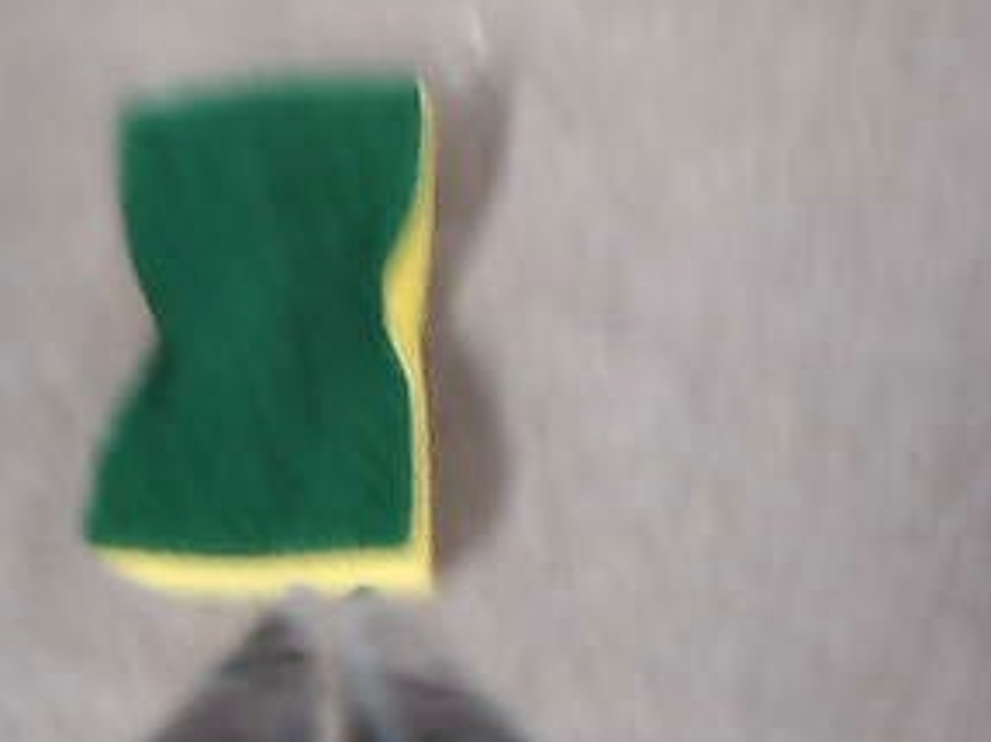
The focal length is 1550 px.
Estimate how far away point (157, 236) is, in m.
0.321
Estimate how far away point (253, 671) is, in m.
0.111
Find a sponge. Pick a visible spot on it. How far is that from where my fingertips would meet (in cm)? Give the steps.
Where the fingertips would meet: pixel (330, 637), depth: about 13.4 cm
Sponge: pixel (260, 471), depth: about 29.3 cm
Forward = object depth - fingertip depth = 29.3 - 13.4 = 15.9 cm
Right of the fingertips: about -1.3 cm
Down from the fingertips: about -0.1 cm
Straight-line distance = sqrt(forward^2 + right^2 + down^2) = sqrt(15.9^2 + (-1.3)^2 + (-0.1)^2) = 16.0 cm
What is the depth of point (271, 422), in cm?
29.5
